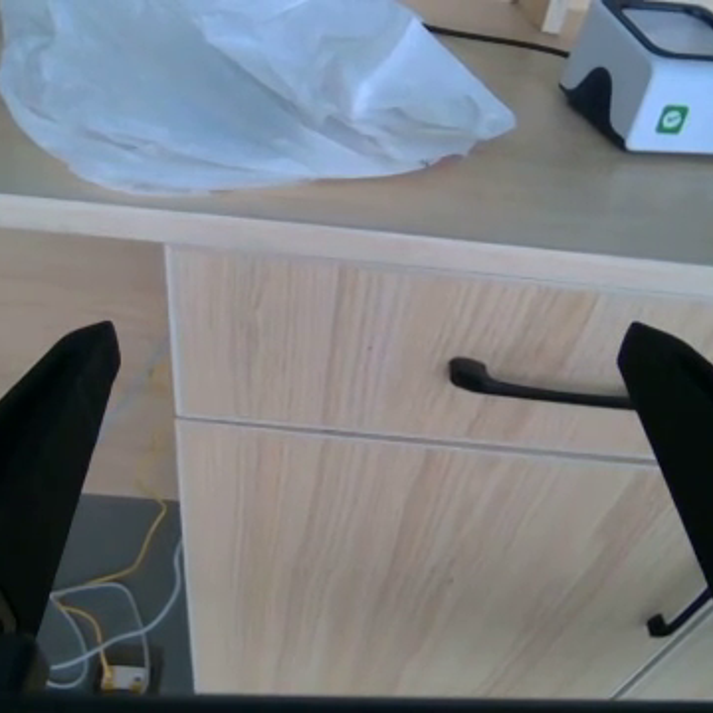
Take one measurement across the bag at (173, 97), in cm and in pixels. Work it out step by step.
True span ≈ 23.1 cm
Opposite edges: (0, 97), (496, 97)
Apparent span = 496 − 0 = 496 px
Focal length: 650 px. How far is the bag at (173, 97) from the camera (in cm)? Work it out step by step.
Depth = focal length × true span / apparent span = 650 × 23.1 / 496 = 30.3 cm
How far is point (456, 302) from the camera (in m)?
0.33
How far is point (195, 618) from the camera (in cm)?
59.2
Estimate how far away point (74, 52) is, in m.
0.29
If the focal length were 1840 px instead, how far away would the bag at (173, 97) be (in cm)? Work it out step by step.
Depth = focal length × true span / apparent span = 1840 × 23.1 / 496 = 85.7 cm
